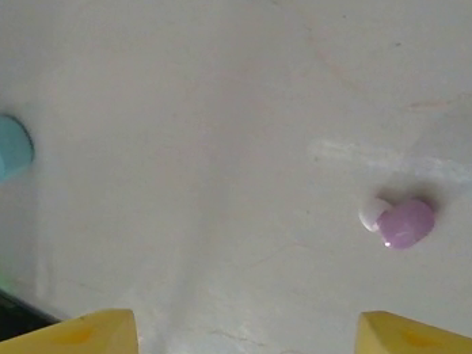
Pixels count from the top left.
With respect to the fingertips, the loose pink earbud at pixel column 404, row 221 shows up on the right side of the frame.
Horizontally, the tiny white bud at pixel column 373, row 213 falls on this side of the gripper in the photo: right
